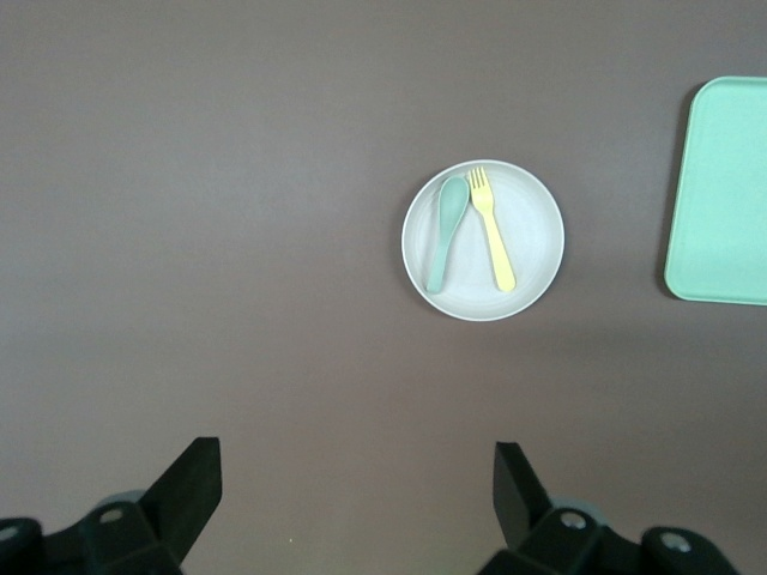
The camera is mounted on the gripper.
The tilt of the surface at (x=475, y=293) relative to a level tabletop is 10°.
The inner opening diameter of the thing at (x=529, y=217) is 19 cm.
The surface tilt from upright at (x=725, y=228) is 85°.
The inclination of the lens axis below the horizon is 81°.
